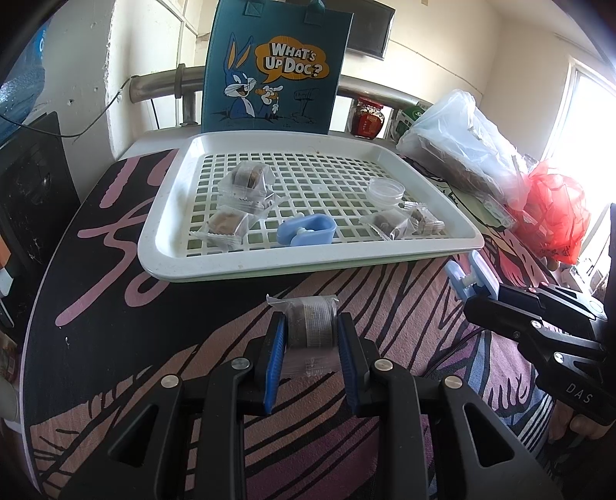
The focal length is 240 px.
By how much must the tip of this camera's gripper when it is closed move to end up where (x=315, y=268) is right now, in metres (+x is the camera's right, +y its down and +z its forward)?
(0.004, -0.029, 0.012)

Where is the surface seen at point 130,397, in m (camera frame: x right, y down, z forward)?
(-0.102, 0.079, 0.087)

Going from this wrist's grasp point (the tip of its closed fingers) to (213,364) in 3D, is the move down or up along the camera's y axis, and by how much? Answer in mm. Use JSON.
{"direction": "down", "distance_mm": 26}

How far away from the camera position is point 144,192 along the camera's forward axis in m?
0.215

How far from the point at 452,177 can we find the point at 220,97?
0.474 meters

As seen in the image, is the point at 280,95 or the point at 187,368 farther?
the point at 280,95

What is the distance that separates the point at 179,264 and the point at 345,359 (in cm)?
10.0

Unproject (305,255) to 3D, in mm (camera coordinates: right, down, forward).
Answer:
(-2, -2, 139)

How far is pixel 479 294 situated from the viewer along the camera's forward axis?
11.5 cm

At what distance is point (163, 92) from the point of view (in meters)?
0.331

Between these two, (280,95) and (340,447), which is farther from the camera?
(280,95)

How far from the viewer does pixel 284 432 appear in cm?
9.8

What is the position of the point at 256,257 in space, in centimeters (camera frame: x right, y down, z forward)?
(-3.0, 0.0, 13.1)

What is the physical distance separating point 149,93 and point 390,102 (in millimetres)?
592

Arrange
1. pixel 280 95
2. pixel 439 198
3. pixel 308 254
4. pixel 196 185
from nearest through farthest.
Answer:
pixel 308 254 < pixel 196 185 < pixel 439 198 < pixel 280 95

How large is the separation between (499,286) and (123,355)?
9.63 inches

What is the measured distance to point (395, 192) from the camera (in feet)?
0.789

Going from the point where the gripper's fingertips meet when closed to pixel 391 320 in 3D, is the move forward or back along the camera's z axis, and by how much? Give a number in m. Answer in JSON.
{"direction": "forward", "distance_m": 0.031}

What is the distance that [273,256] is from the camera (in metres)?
0.134

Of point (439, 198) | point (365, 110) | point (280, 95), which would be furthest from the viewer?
point (365, 110)

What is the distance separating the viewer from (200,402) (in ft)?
0.205

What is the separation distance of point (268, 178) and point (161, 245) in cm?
10.3

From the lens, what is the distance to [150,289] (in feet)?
0.459

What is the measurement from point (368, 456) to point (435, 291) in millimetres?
150

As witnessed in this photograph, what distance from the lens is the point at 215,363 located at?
0.118 m

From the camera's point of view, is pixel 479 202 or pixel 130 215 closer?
pixel 130 215

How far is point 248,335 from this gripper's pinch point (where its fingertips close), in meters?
0.039
